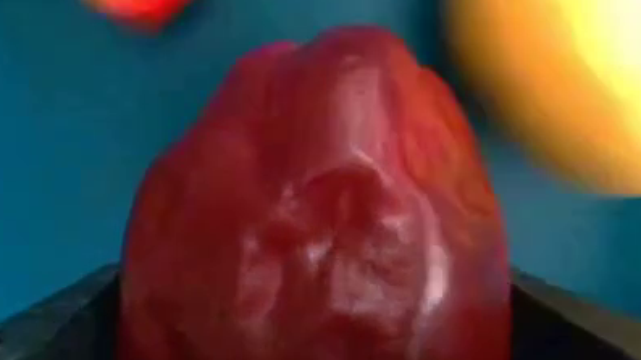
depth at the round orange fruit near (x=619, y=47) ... 4.2 inches
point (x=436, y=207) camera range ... 3.2 inches
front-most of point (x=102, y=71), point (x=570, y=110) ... point (x=570, y=110)
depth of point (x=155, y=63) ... 6.2 inches
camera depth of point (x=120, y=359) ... 3.2 inches
